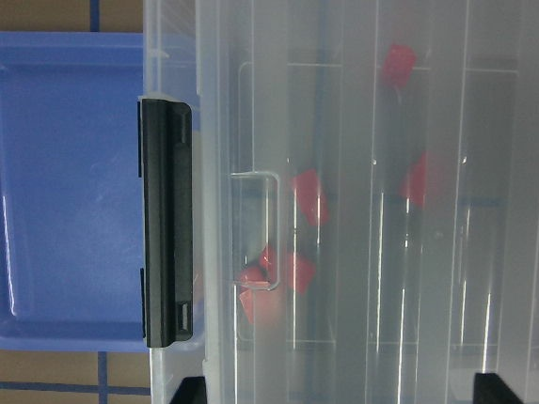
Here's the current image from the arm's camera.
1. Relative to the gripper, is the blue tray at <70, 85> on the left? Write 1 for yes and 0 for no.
1
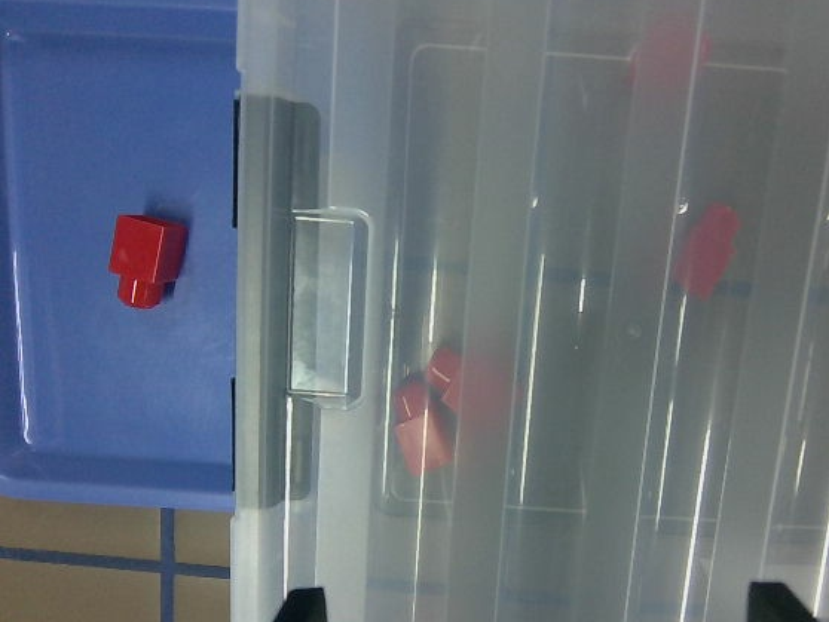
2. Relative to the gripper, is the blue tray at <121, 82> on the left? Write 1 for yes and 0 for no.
1
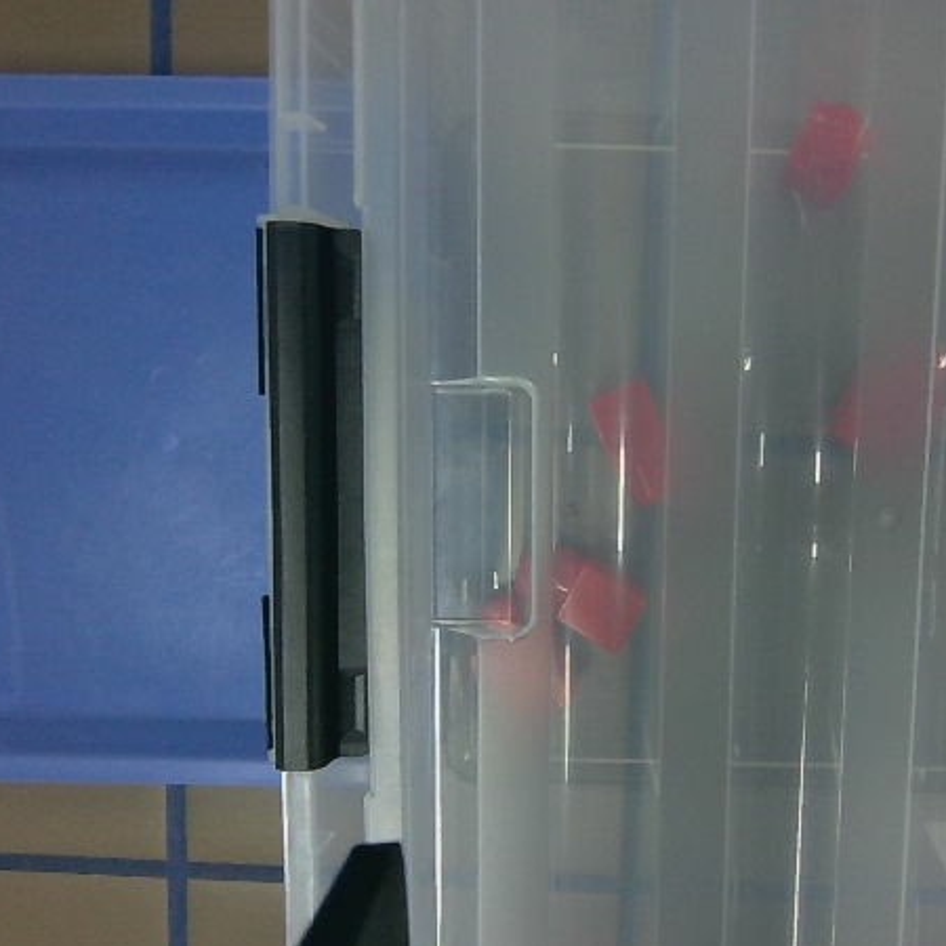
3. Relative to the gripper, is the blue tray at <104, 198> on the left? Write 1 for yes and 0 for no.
1
